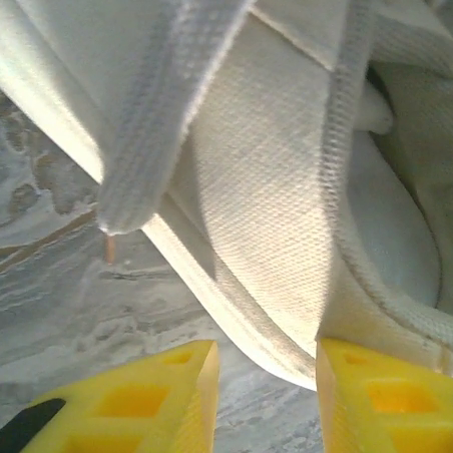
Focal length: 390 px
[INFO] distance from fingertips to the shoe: 2.4 inches
